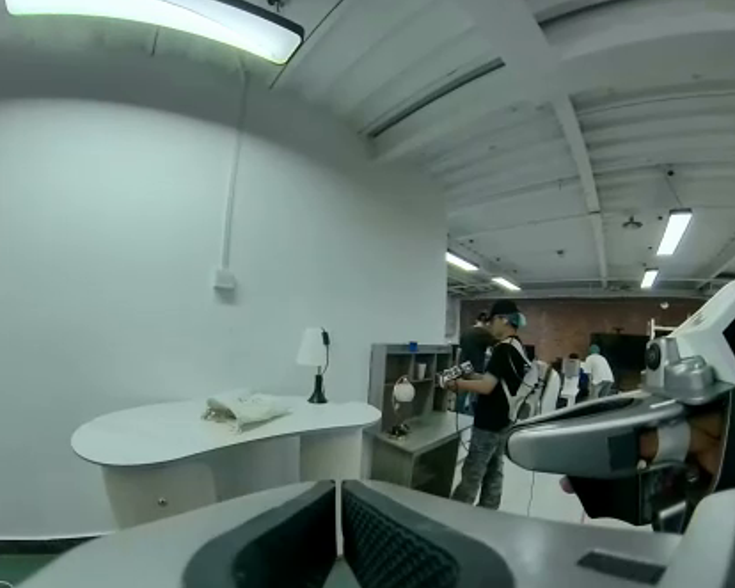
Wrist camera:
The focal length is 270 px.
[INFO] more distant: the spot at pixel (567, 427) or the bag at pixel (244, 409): bag at pixel (244, 409)
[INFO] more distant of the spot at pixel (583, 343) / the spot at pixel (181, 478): spot at pixel (583, 343)
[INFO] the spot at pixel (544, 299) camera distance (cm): 519
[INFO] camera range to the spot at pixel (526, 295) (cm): 516
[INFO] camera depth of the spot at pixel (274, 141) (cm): 145
